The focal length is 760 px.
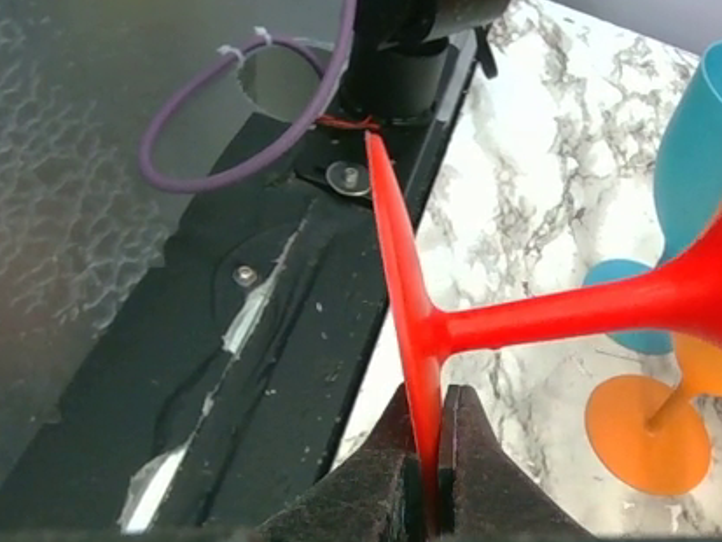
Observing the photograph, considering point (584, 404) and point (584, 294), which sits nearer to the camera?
point (584, 294)

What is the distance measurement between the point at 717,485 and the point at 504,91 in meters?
0.339

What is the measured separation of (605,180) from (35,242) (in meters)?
0.370

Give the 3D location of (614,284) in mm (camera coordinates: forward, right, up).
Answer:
(138, 48, -2)

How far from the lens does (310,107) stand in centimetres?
43.2

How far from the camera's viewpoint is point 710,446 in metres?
0.400

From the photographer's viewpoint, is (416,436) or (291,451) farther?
(291,451)

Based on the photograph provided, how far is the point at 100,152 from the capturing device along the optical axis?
474 millimetres

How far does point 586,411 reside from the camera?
0.404 meters

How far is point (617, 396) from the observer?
412 millimetres

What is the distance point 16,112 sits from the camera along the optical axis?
0.486m

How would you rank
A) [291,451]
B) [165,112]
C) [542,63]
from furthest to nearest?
[542,63], [165,112], [291,451]

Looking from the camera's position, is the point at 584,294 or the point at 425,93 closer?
the point at 584,294

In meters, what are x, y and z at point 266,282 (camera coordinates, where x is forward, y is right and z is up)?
(0.427, -0.050, -0.007)

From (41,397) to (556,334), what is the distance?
0.294m

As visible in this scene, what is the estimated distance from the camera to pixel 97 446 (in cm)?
35.3

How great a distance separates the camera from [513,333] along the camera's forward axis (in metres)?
0.137

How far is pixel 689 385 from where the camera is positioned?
33.5cm

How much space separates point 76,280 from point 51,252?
0.024m

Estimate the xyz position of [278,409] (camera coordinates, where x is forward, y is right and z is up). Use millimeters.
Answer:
(380, -39, -68)

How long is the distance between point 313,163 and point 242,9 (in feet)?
0.577

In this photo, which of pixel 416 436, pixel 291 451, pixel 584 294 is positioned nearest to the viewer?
pixel 416 436
